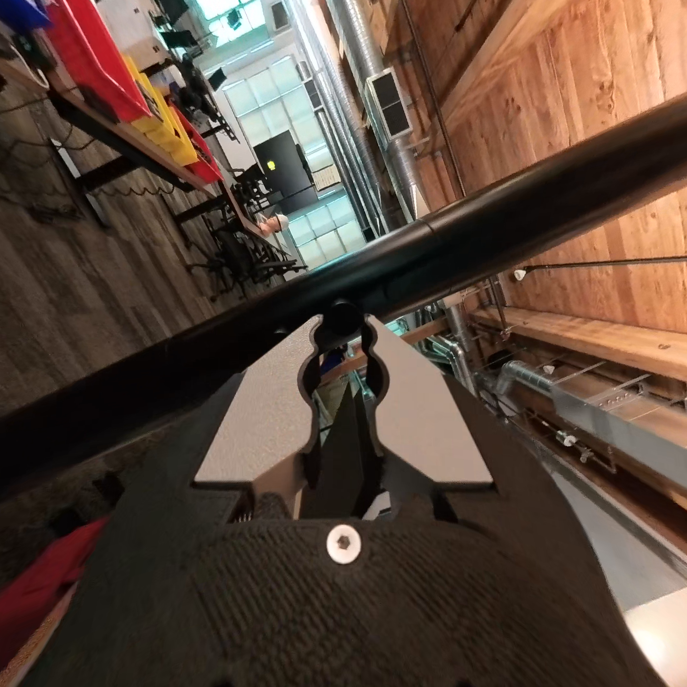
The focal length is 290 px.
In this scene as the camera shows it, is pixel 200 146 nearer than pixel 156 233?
Yes

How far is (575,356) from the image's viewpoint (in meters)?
3.29

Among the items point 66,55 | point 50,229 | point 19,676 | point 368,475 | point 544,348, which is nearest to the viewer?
point 368,475

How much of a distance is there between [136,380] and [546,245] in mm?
249

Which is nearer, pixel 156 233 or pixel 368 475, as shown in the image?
pixel 368 475

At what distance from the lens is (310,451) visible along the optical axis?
71 millimetres

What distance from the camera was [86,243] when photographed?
1.75m

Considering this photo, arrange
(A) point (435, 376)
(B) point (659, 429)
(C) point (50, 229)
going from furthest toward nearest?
(B) point (659, 429) → (C) point (50, 229) → (A) point (435, 376)

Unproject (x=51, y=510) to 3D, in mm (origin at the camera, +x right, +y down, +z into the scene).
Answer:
(-1054, 603, 1041)

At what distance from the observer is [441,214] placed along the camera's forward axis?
16.4 centimetres

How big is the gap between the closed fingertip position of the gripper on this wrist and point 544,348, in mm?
4424

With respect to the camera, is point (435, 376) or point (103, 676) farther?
point (435, 376)

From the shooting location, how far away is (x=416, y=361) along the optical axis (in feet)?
0.33

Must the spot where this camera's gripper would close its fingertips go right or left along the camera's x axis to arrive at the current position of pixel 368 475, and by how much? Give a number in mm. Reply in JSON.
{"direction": "right", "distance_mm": 28}

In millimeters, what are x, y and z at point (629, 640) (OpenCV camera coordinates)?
(43, 44, 43)

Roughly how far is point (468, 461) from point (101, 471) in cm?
170.5

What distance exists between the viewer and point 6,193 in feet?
4.58

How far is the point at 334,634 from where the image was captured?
0.133 feet

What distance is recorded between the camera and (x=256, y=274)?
3278 millimetres

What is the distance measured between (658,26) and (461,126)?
2090 mm

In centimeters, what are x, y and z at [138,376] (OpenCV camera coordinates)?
(-11.5, 1.8, 16.1)

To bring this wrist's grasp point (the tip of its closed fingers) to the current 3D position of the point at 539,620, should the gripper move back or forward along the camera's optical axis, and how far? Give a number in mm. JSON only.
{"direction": "back", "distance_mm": 111}

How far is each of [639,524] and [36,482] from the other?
4.05m

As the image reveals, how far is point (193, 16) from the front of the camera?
460.2 centimetres

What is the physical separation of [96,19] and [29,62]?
0.48 metres

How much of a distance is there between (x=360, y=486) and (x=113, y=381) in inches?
9.79

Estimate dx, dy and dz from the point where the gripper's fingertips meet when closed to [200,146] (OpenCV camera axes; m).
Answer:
(-0.936, -1.276, 1.735)
